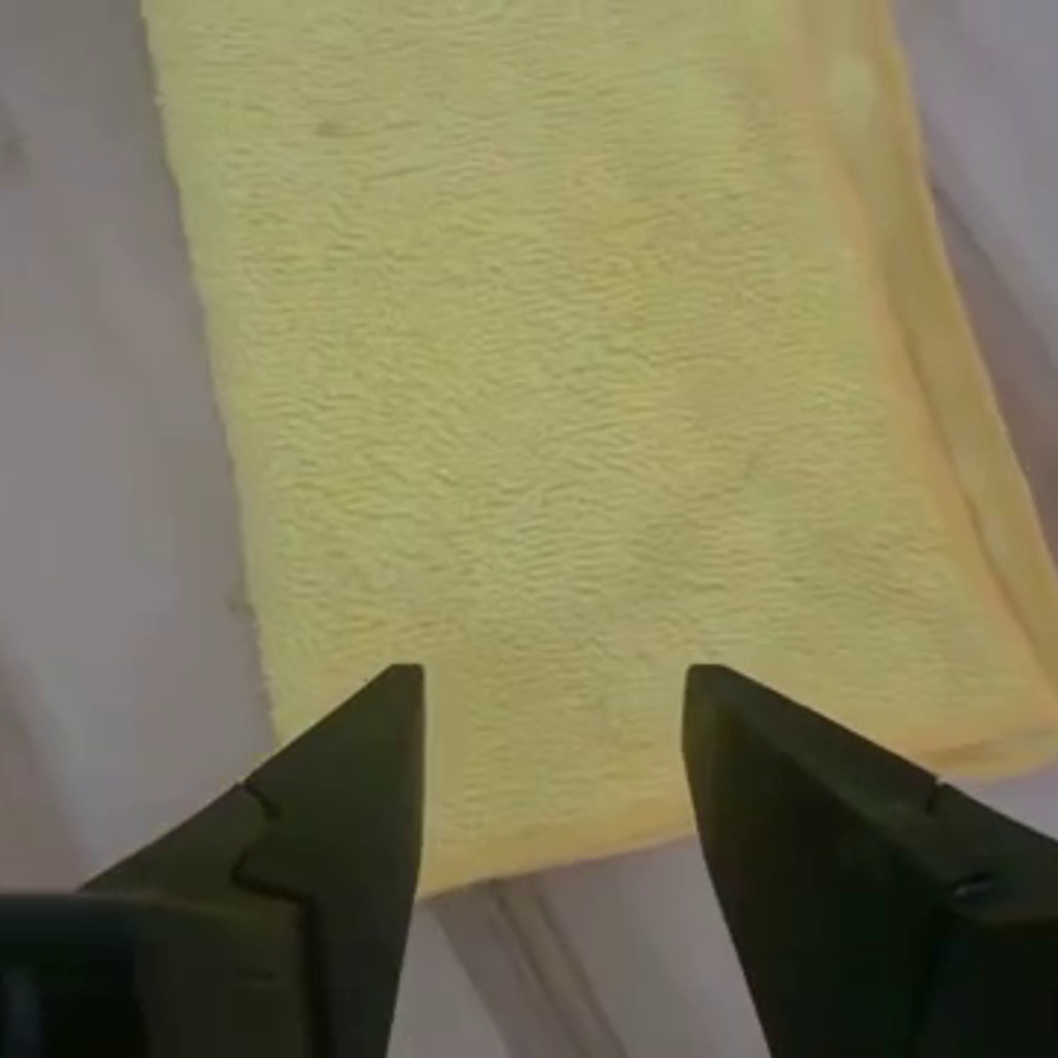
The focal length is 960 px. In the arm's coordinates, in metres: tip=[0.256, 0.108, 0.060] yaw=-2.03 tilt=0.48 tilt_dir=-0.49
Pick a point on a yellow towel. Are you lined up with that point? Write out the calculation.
Yellow towel: at (621, 451)
Spot straight below the gripper: (514, 677)
Gap right in the image ≈ 0.022 m
Gap up in the image ≈ 0.044 m
Image right, in the arm's axes = (cos(yaw), sin(yaw)) = (cos(-2.03), sin(-2.03)) = (-0.443, -0.896)
Image up, in the arm's axes = (-sin(yaw), cos(yaw)) = (0.896, -0.443)
Move = gap right × image right + gap up × image up = 0.022 × (-0.443, -0.896) + 0.044 × (0.896, -0.443) = (0.030, -0.039) m
New position = tip + move = (0.256, 0.108) + (0.030, -0.039) = (0.286, 0.069) m
Distance to move = √(0.030² + (-0.039)²) = 0.049 m
Lined up (within 0.02 m)? 0.049 ≥ 0.02, so no
